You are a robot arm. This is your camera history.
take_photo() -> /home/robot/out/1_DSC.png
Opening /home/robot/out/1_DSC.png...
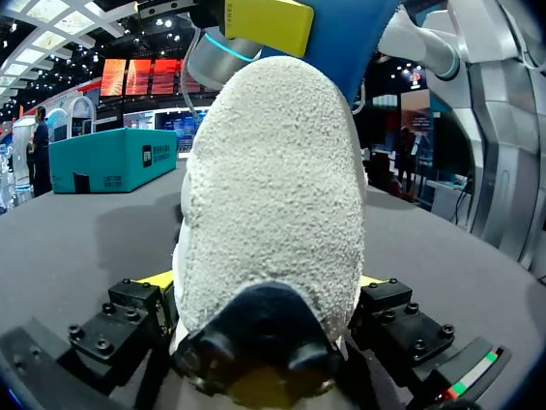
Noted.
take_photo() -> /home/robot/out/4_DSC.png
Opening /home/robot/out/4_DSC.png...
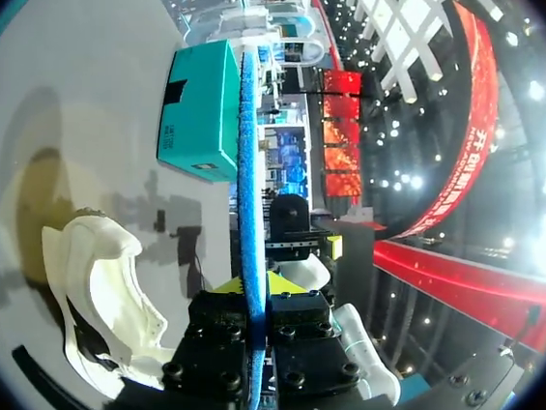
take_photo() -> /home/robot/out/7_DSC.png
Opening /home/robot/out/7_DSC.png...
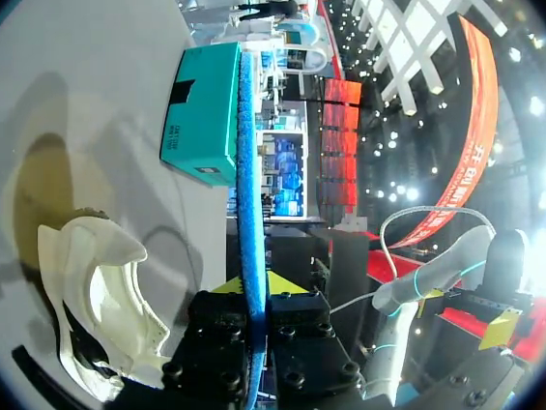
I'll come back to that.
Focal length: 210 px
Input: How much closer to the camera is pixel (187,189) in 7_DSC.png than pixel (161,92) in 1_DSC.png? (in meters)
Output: 3.596 meters.
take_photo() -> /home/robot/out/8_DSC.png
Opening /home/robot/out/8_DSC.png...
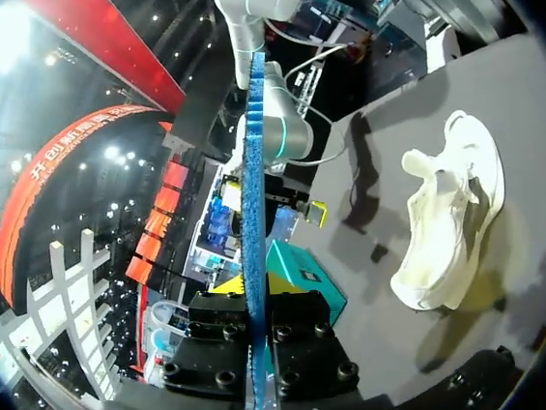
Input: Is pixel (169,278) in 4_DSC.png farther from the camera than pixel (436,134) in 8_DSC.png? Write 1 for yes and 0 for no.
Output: 1
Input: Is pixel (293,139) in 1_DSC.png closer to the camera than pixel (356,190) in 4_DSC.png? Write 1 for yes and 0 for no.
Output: 1
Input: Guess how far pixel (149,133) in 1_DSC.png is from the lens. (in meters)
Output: 0.438 meters.
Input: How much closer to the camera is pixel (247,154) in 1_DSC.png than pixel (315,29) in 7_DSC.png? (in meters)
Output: 4.369 meters.
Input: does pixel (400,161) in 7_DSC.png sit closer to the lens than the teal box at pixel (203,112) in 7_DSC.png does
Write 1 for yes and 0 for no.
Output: 0
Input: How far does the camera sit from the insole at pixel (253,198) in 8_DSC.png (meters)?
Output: 0.076 meters.
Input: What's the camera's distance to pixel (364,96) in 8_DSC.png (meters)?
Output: 2.223 meters.
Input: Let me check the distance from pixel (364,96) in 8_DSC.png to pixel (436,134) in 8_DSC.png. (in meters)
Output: 2.471 meters.
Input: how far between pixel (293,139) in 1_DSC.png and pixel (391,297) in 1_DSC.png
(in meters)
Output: 0.068 meters.
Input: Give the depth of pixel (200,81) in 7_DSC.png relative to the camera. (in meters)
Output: 0.359 meters.
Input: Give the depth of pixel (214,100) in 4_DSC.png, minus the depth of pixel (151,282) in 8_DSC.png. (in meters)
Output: -5.192 meters.
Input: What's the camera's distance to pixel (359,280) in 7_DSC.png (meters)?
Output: 2.686 meters.
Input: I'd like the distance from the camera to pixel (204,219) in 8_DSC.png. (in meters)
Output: 5.796 meters.
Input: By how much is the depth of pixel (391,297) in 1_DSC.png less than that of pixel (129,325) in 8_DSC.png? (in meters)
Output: 5.043 meters.
